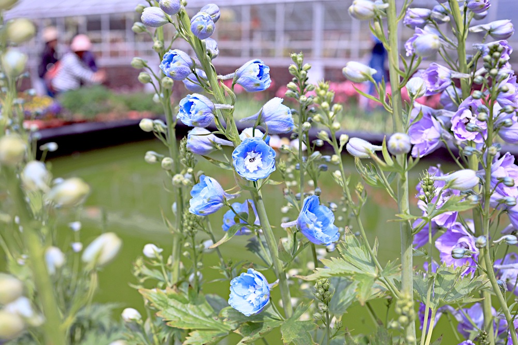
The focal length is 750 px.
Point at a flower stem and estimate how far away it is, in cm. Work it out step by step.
Position in the image: (178, 190)
Opposite edges: (169, 91), (178, 279)
Size in pixels = √((178 − 169)² + (279 − 91)²) = 188 px
Actual size ≈ 27.5 cm
Depth = focal length × actual size ÷ size in pixels = 750 × 27.5 ÷ 188 = 109.7 cm
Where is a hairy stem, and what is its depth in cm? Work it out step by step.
Position in the image: (273, 253)
Opposite edges: (257, 191), (291, 314)
Size in pixels = √((291 − 257)² + (314 − 191)²) = 128 px
Actual size ≈ 16.3 cm
Depth = focal length × actual size ÷ size in pixels = 750 × 16.3 ÷ 128 = 95.5 cm
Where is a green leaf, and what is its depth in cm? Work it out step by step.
Position in the image: (185, 310)
Opposite edges: (139, 290), (232, 329)
Size in pixels = √((232 − 139)² + (329 − 290)²) = 101 px
Actual size ≈ 13.5 cm
Depth = focal length × actual size ÷ size in pixels = 750 × 13.5 ÷ 101 = 100.2 cm
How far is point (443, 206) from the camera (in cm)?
89.2
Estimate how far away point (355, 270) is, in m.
0.90
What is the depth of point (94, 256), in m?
0.77
